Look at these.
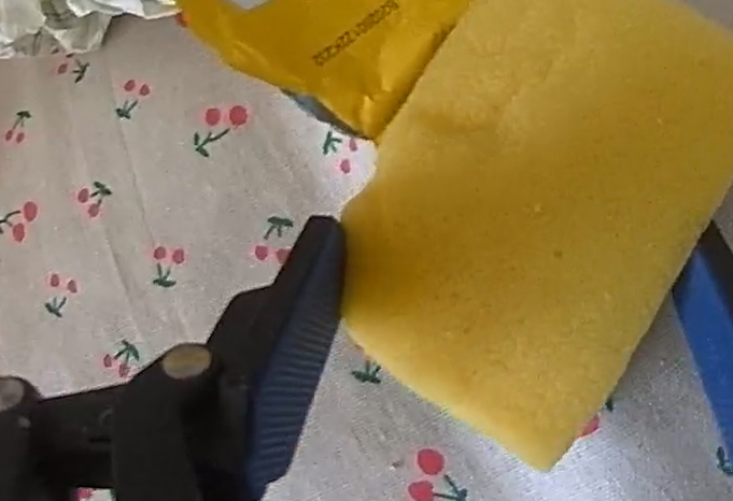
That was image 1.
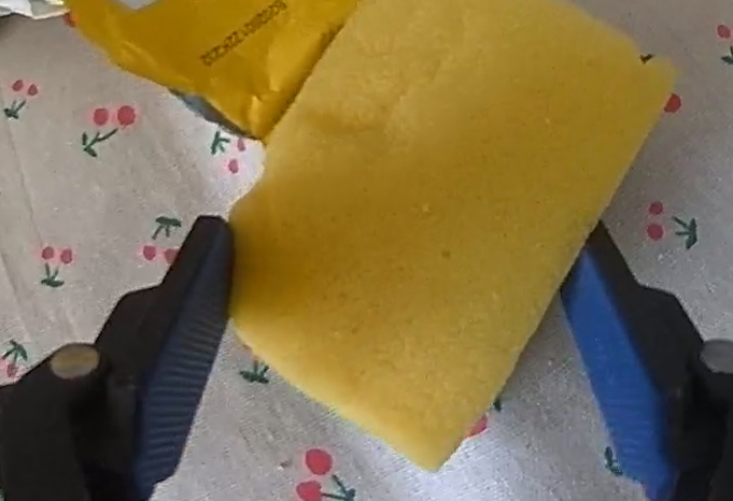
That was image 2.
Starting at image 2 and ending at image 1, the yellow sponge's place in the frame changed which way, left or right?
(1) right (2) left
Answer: 1
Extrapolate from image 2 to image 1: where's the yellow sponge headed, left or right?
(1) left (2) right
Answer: 2
